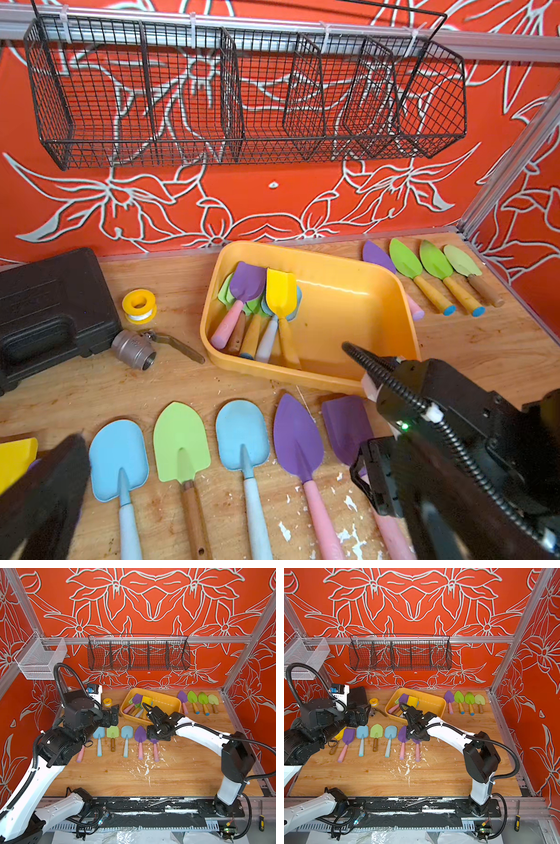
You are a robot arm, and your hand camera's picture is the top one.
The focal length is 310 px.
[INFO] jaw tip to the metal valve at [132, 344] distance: 438 mm.
